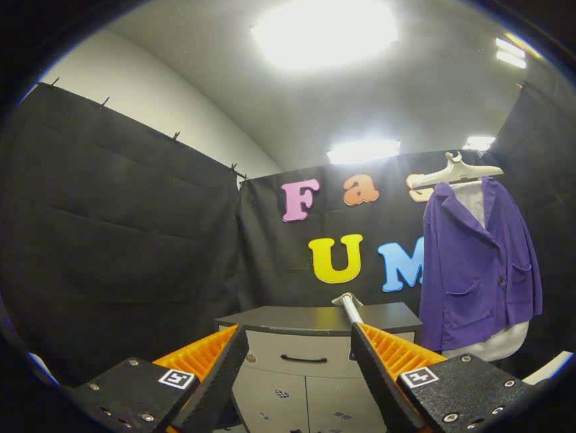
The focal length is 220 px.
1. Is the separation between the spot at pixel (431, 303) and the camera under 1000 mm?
Yes.
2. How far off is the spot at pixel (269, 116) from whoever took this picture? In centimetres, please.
234.5 cm.
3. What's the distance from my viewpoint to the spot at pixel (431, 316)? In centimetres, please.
49.6 cm.
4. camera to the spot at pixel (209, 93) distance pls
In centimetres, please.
181.9 cm.
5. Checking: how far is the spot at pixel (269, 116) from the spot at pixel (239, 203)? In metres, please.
1.510 m.
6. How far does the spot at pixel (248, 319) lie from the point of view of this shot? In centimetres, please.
58.7 cm.
